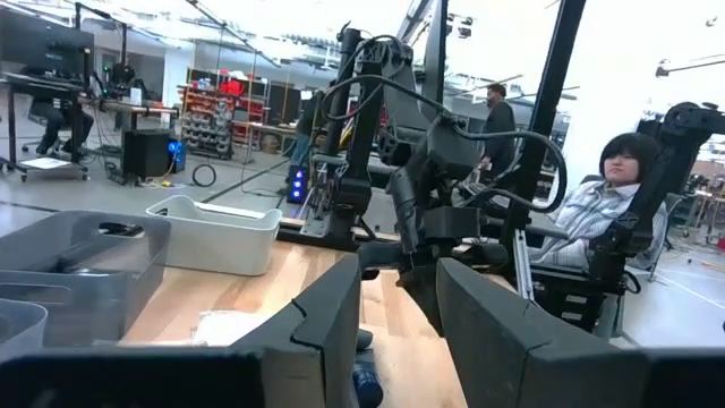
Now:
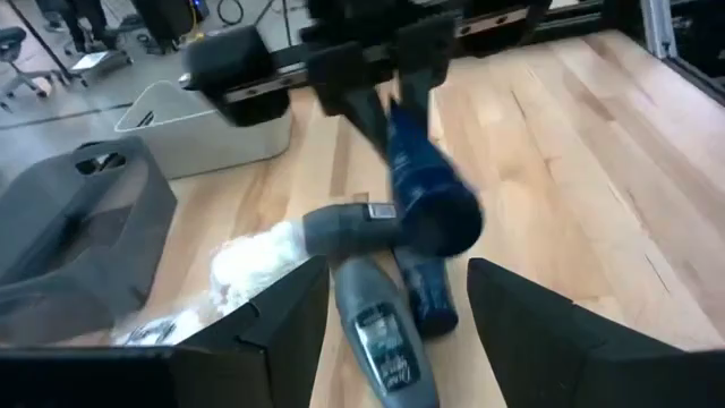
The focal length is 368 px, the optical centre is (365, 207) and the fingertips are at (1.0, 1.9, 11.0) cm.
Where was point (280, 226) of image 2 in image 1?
[254, 315]
